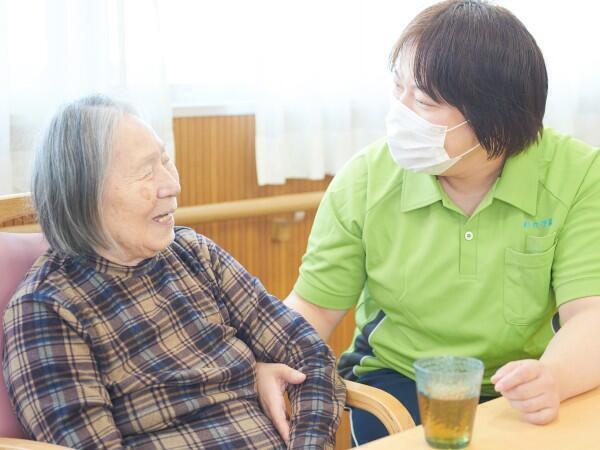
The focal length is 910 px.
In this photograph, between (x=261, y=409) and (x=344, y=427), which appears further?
(x=344, y=427)

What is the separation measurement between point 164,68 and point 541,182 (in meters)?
0.97

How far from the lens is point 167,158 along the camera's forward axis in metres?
1.60

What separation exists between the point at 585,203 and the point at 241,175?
1088mm

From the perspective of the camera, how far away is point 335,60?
2551mm

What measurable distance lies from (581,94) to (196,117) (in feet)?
4.47

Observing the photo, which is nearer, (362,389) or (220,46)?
(362,389)

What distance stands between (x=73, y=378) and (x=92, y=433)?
0.29 ft

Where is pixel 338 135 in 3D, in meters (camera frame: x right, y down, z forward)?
(0.11, -0.25, 2.61)

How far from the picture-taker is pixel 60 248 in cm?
150

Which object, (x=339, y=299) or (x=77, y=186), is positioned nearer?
(x=77, y=186)

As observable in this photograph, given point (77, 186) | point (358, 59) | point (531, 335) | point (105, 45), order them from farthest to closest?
point (358, 59) → point (105, 45) → point (531, 335) → point (77, 186)

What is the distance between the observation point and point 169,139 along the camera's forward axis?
7.34 ft

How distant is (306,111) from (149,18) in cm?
53

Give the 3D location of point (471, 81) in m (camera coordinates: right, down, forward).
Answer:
(0.31, -0.26, 1.64)

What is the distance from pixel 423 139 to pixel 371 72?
39.3 inches

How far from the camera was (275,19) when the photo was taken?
244cm

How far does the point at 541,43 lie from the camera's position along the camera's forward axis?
2.94 m

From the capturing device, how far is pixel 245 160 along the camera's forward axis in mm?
2525

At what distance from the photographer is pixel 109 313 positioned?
4.90 ft

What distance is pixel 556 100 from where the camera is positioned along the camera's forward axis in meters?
2.95

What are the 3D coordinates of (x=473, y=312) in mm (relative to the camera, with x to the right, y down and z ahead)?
(329, 166, 1734)

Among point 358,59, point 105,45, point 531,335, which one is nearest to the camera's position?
point 531,335
